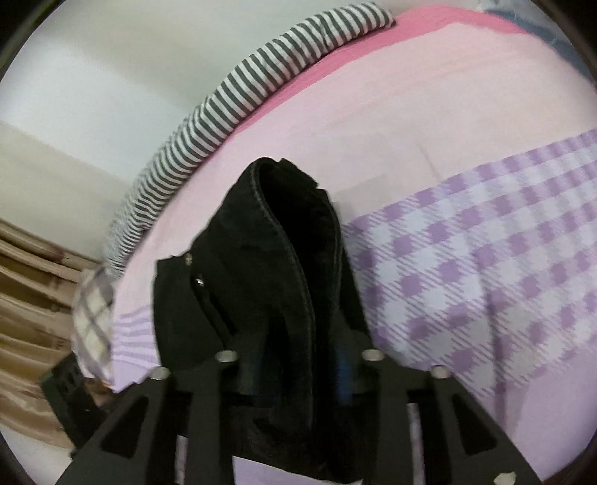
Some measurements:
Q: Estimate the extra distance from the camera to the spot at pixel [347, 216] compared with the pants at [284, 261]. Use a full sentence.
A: The additional distance from the camera to the spot at pixel [347, 216], beyond the pants at [284, 261], is 5.7 cm.
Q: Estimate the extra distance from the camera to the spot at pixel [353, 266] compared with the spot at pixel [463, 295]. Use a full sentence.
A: The additional distance from the camera to the spot at pixel [353, 266], beyond the spot at pixel [463, 295], is 4.8 cm.
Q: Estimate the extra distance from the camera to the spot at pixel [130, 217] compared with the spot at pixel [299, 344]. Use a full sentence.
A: The additional distance from the camera to the spot at pixel [130, 217], beyond the spot at pixel [299, 344], is 33.9 cm.
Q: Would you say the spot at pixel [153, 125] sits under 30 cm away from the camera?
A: No.
